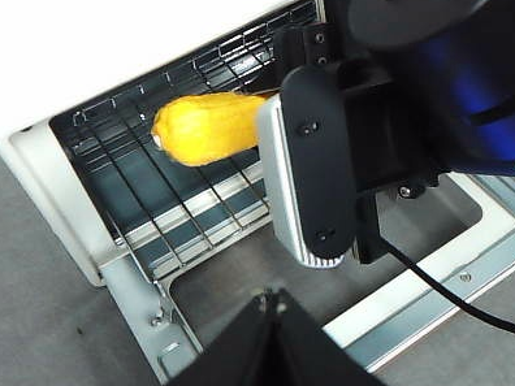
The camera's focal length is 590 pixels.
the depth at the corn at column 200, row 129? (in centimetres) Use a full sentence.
The corn at column 200, row 129 is at a depth of 26.7cm.
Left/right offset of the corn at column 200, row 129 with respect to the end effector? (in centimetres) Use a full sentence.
The left-right offset of the corn at column 200, row 129 with respect to the end effector is 3.3cm to the left.
